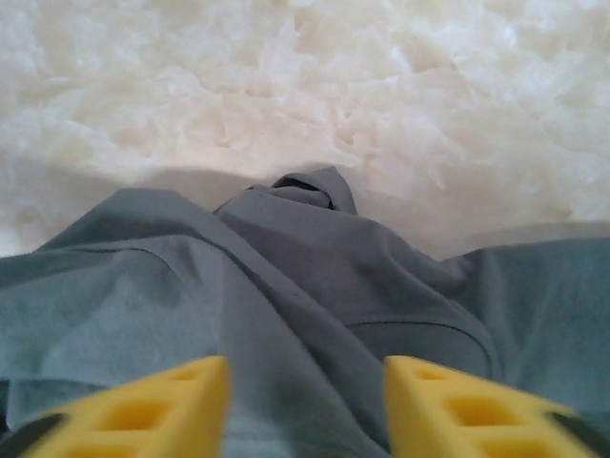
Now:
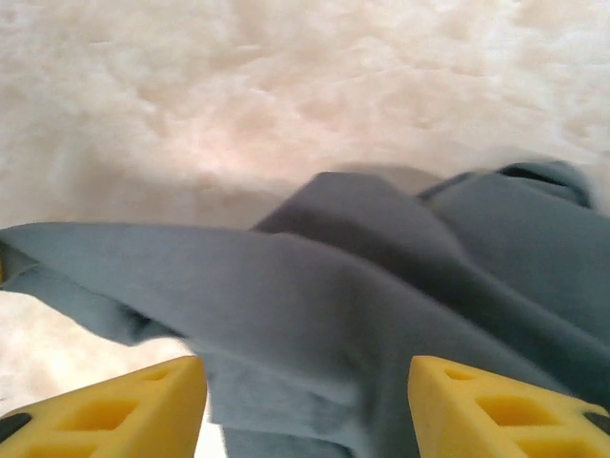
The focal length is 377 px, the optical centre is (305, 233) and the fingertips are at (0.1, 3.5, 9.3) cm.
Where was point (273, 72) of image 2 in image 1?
[85, 103]
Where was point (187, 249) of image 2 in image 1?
out of view
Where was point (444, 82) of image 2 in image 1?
[240, 104]
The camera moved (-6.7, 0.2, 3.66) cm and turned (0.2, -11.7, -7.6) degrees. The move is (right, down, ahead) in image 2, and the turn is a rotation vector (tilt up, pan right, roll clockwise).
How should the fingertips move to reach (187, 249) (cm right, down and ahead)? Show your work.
In image 1: out of view, so can't triangulate
Estimated depth ≈ 16.2 cm
Right of the camera = (x - centre x) * depth / focal length = (187 - 305) * 16.2 / 377 = -5.1 cm
Down from the camera = (y - centre y) * depth / focal length = (249 - 233) * 16.2 / 377 = 0.7 cm
Offset = (right, down, depth) - fingertips = (-5.1, 0.7, 16.2) - (0.1, 3.5, 9.3) = (-5.2, -2.8, 6.9) cm
Would the fingertips close on that exact spot? no
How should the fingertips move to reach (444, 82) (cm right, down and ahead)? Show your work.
In image 1: (240, 104)
Lens distortion: small
Corrected for the turn = (240, 104) rotated by (-0.2, 11.7, 7.6) degrees = (335, 104)
Shift in x = 335 - 444 = -109 px
Pixels from centre = 335 - 305 = 30 px
Depth = (focal length * move right - pixels from centre * move ahead) / shift = (377 * (-6.7) - 30 * 3.66) / (-109) = (-2525.9 - 109.8) / (-109) = -2635.7 / (-109) = 24.2 cm
Right of the camera ≈ 9.1 cm
Down from the camera ≈ -9.8 cm
Offset = (right, down, depth) - fingertips = (9.1, -9.8, 24.2) - (0.1, 3.5, 9.3) = (9.0, -13.3, 14.9) cm
Would the fingertips close on that exact spot? no
